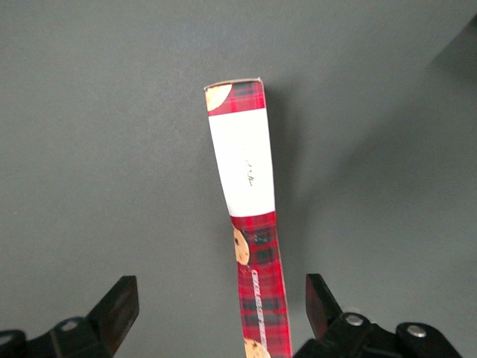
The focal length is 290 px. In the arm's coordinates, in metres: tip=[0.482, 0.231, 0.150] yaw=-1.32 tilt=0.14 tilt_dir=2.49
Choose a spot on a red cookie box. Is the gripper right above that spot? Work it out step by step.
Red cookie box: at (248, 224)
Where the gripper would land: (234, 227)
Error right in the image ≈ 0.011 m
Error up in the image ≈ 0.004 m
Image right, in the arm's axes = (cos(yaw), sin(yaw)) = (cos(-1.32), sin(-1.32)) = (0.248, -0.969)
Image up, in the arm's axes = (-sin(yaw), cos(yaw)) = (0.969, 0.248)
Move = error right × image right + error up × image up = 0.011 × (0.248, -0.969) + 0.004 × (0.969, 0.248) = (0.007, -0.010) m
Target = tip + move = (0.482, 0.231) + (0.007, -0.010) = (0.489, 0.221) m
Length of the move = √(0.007² + (-0.010)²) = 0.012 m
Lined up (within 0.02 m)? 0.012 < 0.02, so yes
